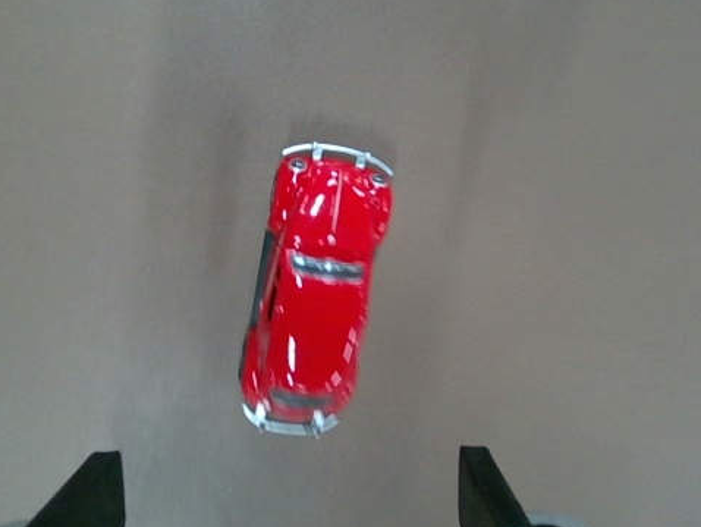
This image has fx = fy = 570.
Between point (279, 444) and point (280, 386), which is nearer the lens? Answer: point (280, 386)
Point (456, 253) or point (27, 157): which one is farther away from the camera? Answer: point (456, 253)
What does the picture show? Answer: A small toy car lies on a plain greyish-beige surface, seen from above, with two dark gripper fingers at the bottom edge.
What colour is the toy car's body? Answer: The toy car's body is red.
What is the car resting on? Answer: The car is on a plain, flat surface.
Work out how much farther point (558, 162) lies from the camera than the toy at (316, 313) does. Answer: approx. 3.8 cm
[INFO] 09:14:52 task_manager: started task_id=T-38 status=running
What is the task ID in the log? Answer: The task ID is T-38.
